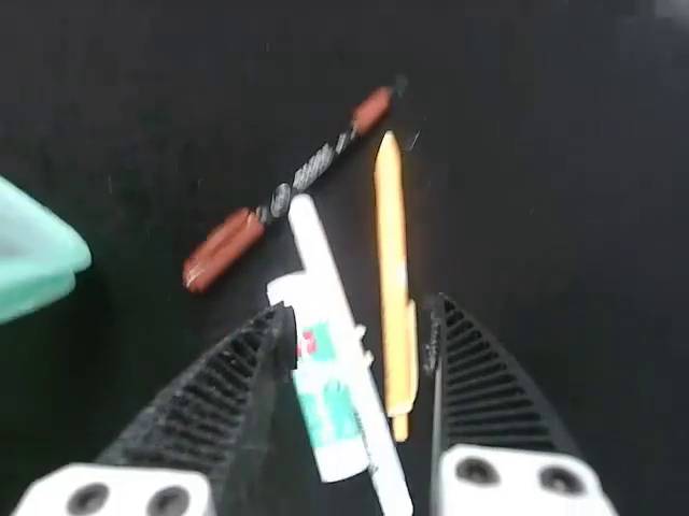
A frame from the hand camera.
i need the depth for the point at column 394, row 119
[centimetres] Maybe 25.5 cm.
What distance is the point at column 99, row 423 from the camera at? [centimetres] Estimated at 18.6 cm.
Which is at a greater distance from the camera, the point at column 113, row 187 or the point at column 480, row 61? The point at column 480, row 61 is further.
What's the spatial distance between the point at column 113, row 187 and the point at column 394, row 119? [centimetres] Best guess: 14.0 cm.
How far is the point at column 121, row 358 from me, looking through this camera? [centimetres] Depth: 19.5 cm.
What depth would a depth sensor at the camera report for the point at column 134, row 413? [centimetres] I'd estimate 18.9 cm.
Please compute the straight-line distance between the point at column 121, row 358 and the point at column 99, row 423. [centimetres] Roughly 2.5 cm.
